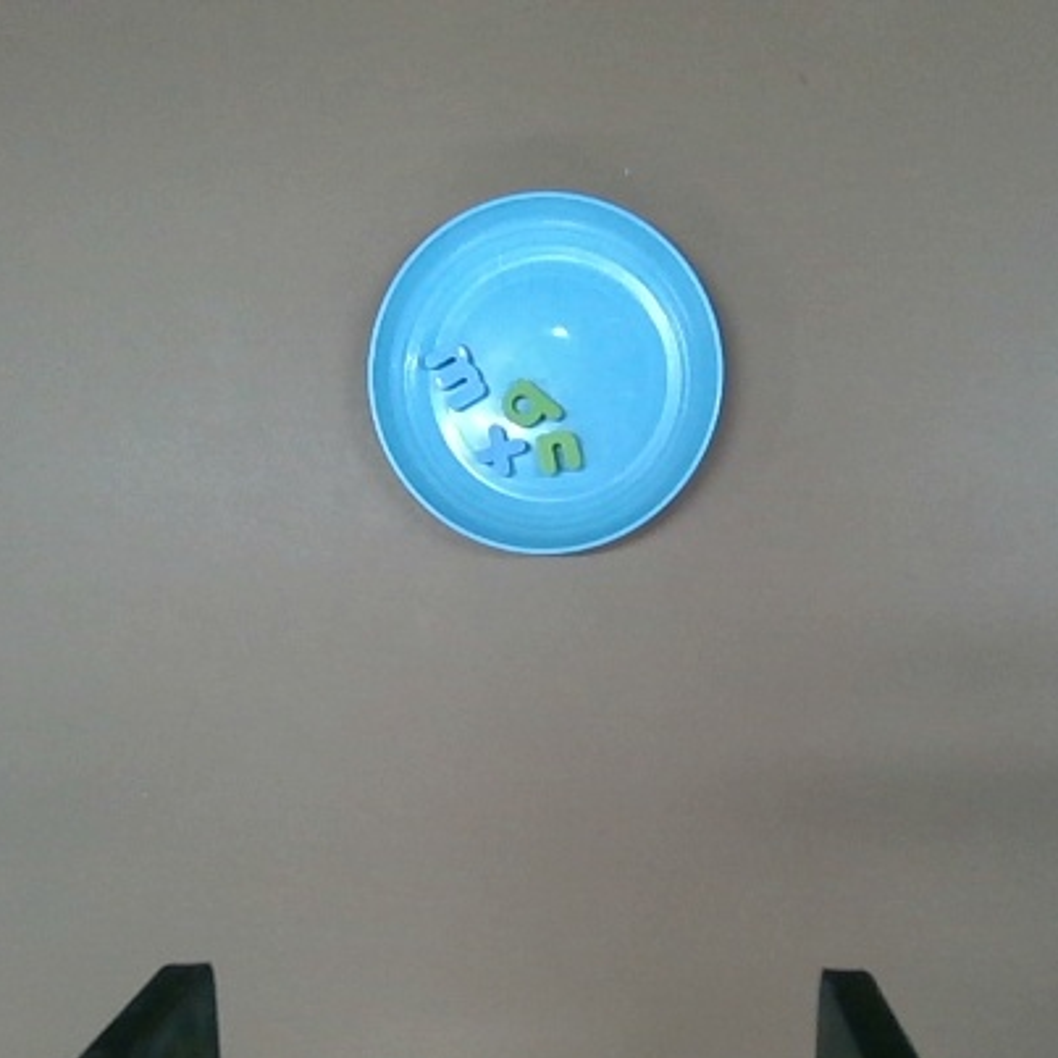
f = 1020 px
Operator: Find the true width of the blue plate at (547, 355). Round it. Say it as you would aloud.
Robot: Twenty centimetres.
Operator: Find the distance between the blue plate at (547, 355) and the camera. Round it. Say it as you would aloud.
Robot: Fifty-nine centimetres.
